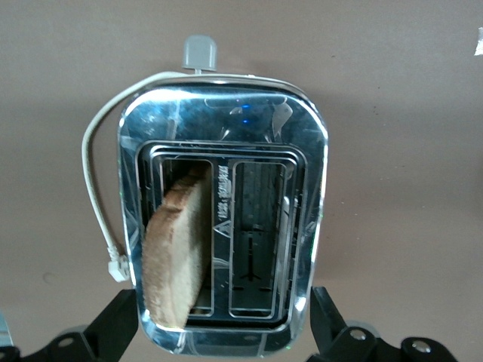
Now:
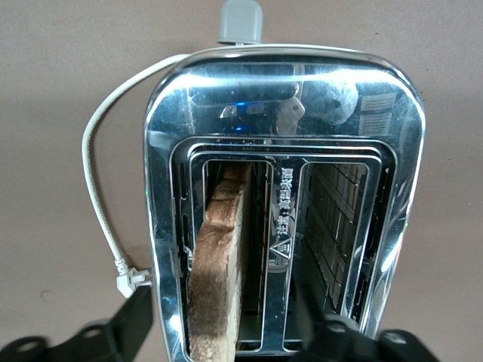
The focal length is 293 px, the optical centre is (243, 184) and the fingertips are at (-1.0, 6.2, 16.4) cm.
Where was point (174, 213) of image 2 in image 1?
[140, 198]
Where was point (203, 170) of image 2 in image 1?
[161, 166]
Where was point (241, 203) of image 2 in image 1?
[197, 194]
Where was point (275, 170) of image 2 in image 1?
[214, 167]
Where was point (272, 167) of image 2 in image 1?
[212, 165]
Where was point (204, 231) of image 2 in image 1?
[159, 212]
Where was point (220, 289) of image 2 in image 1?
[164, 252]
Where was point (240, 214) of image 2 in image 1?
[195, 202]
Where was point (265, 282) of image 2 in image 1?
[212, 257]
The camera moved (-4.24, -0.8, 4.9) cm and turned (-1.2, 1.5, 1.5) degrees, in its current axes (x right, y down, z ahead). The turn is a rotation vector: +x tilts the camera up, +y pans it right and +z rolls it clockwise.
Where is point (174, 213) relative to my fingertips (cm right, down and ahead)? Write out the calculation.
Same point in image 1: (140, 198)
Lens distortion: small
With the camera's turn undone = (140, 198) rotated by (1.2, -1.5, -1.5) degrees = (132, 195)
Parallax in x = 132 - 174 = -42 px
Pixels from centre = 132 - 243 = -111 px
Depth = (focal length * move right - pixels from centre * move ahead) / parallax = (293 * (-4.24) - (-111) * 4.9) / (-42) = (-1242.32 - (-543.9)) / (-42) = -698.42 / (-42) = 16.6 cm
Right of the camera = (x - centre x) * depth / focal length = (174 - 243) * 16.6 / 293 = -3.9 cm
Down from the camera = (y - centre y) * depth / focal length = (213 - 184) * 16.6 / 293 = 1.6 cm
From the fingertips = (right, down, depth) - fingertips = (-3.9, 1.6, 16.6) - (-1.0, 6.2, 16.4) = (-2.9, -4.6, 0.2) cm
Is that point where the fingertips would close? no
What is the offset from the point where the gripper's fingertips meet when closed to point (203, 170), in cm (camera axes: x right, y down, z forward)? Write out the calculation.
Same point in image 1: (161, 166)
Lens distortion: small
With the camera's turn undone = (161, 166) rotated by (1.2, -1.5, -1.5) degrees = (152, 162)
Parallax in x = 152 - 203 = -51 px
Pixels from centre = 152 - 243 = -91 px
Depth = (focal length * move right - pixels from centre * move ahead) / parallax = (293 * (-4.24) - (-91) * 4.9) / (-51) = (-1242.32 - (-445.9)) / (-51) = -796.42 / (-51) = 15.6 cm
Right of the camera = (x - centre x) * depth / focal length = (203 - 243) * 15.6 / 293 = -2.1 cm
Down from the camera = (y - centre y) * depth / focal length = (170 - 184) * 15.6 / 293 = -0.7 cm
From the fingertips = (right, down, depth) - fingertips = (-2.1, -0.7, 15.6) - (-1.0, 6.2, 16.4) = (-1.1, -6.9, -0.8) cm
Is that point where the fingertips would close? no
